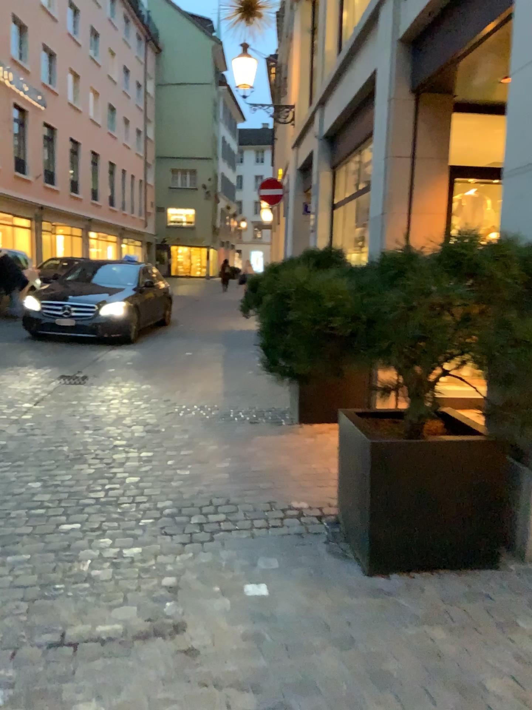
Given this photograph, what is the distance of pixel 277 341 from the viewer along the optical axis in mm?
2666

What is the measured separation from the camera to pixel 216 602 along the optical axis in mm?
2283

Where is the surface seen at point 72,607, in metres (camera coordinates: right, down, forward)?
(-0.73, 0.99, 2.23)

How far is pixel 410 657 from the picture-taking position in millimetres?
1973

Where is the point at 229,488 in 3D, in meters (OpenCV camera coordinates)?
(-0.21, 0.83, 3.48)

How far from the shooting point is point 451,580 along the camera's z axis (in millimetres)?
2471

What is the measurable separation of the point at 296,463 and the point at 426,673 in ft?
6.83

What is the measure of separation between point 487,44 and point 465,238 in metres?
1.96

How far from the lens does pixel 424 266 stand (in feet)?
7.83

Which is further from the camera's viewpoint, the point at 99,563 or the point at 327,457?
the point at 327,457

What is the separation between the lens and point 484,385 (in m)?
2.40

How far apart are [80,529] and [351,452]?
139cm

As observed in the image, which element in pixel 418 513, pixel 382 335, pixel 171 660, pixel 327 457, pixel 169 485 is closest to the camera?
pixel 171 660

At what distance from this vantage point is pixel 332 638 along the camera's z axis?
2.07m

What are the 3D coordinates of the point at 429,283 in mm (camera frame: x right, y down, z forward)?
(637, -248, 2275)

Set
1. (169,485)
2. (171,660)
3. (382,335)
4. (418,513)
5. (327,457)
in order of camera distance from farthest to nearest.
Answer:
(327,457)
(169,485)
(418,513)
(382,335)
(171,660)

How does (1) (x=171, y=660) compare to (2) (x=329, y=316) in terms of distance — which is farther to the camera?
(2) (x=329, y=316)

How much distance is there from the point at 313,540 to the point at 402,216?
2964 mm

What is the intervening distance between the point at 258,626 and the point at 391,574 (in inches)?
26.6

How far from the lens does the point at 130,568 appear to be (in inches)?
99.6

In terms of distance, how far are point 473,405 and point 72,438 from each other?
3.04 metres

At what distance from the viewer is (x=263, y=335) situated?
2.75m

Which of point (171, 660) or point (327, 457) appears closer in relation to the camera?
point (171, 660)
